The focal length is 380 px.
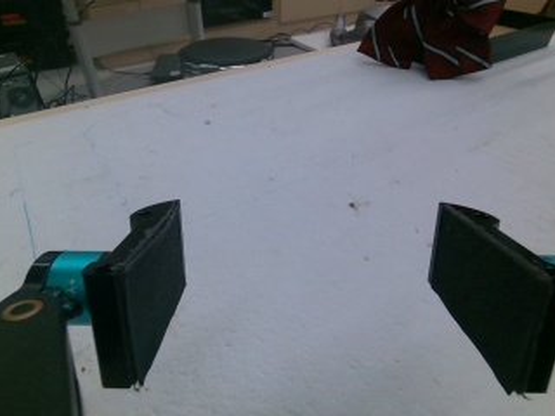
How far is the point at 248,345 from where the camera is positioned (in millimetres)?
159

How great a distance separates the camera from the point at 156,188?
0.815ft

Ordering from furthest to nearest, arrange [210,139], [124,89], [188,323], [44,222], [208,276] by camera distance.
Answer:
[124,89]
[210,139]
[44,222]
[208,276]
[188,323]

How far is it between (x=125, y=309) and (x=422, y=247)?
17.2cm

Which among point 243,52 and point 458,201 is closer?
point 458,201

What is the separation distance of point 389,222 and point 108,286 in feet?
0.589

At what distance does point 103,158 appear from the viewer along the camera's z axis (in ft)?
0.912

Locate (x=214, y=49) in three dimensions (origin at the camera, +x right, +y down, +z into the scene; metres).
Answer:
(-0.208, -0.521, 1.228)

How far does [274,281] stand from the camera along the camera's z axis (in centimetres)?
18.6

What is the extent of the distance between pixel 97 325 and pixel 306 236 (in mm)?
151

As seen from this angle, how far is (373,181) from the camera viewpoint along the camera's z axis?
0.252m

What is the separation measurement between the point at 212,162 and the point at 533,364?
0.233 m

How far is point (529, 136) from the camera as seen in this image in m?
0.299

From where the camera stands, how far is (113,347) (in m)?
0.068

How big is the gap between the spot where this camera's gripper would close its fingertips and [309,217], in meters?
0.110

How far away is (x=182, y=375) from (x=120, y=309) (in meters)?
0.095

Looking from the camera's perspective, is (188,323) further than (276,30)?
No

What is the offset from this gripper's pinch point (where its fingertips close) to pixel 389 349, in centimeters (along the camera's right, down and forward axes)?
(3.9, 5.1, 4.3)

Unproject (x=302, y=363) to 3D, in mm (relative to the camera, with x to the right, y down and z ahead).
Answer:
(10, 63, 153)

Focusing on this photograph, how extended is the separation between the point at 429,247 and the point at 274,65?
1.012 ft

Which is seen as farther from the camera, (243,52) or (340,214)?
(243,52)

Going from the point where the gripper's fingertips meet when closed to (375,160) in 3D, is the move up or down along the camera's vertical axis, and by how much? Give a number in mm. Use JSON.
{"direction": "up", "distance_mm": 42}

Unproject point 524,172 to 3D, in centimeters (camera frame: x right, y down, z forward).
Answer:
(16.9, -2.4, 25.8)

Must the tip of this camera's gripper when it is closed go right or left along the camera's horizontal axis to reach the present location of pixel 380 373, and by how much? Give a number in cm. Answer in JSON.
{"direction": "right", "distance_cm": 3.3}

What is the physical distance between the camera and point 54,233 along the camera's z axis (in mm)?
214

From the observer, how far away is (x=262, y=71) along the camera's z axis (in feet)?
1.371

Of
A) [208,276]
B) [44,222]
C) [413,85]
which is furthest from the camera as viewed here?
[413,85]
